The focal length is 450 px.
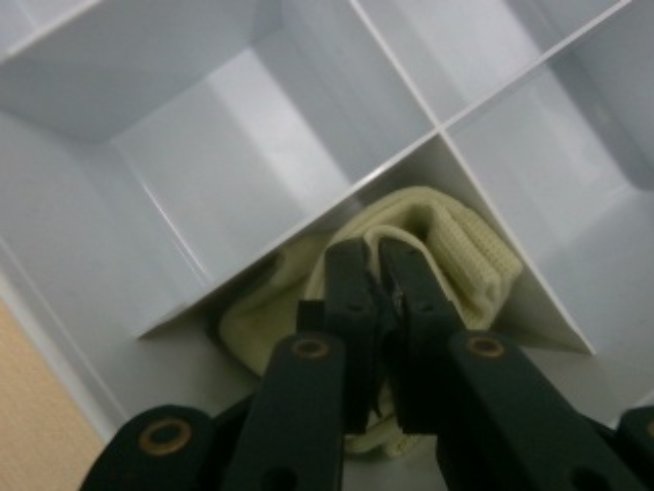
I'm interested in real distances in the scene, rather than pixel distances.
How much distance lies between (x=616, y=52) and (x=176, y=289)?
0.507 feet

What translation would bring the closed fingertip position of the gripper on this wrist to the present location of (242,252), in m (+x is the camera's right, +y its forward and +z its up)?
(-0.037, 0.034, 0.004)

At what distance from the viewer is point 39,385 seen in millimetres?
144

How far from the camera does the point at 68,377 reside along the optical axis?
6.7cm

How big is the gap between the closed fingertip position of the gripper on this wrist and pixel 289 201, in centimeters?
4.7

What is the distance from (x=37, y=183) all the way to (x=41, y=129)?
0.03m

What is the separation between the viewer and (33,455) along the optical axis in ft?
0.47

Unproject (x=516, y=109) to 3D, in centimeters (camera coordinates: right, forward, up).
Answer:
(6.6, 15.3, 4.7)

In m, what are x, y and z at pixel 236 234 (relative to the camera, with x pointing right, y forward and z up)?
(-0.030, 0.147, 0.004)

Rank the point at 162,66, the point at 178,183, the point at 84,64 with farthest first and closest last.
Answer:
1. the point at 178,183
2. the point at 162,66
3. the point at 84,64

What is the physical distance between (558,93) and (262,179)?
4.23 inches

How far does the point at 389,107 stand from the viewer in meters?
0.11

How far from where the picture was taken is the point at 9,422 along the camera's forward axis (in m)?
0.14

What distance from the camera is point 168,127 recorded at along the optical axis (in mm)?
146

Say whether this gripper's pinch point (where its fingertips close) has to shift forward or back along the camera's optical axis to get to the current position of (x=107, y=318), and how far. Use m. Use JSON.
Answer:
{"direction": "back", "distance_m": 0.026}

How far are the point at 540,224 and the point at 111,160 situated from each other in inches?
5.68

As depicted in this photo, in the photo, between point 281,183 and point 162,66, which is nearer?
point 162,66

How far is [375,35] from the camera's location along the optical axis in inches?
3.75

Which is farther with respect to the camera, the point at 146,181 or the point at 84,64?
the point at 146,181

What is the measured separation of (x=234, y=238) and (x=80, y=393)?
84 mm

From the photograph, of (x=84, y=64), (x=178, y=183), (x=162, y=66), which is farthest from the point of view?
(x=178, y=183)

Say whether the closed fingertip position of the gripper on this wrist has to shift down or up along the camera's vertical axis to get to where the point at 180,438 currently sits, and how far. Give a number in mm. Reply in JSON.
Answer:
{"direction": "down", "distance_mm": 17}

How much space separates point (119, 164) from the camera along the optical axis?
142 millimetres

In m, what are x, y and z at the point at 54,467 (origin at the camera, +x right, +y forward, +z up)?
(-0.089, 0.144, -0.072)

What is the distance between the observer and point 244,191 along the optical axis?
147mm

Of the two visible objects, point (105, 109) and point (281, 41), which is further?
point (281, 41)

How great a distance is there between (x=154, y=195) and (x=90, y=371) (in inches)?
3.32
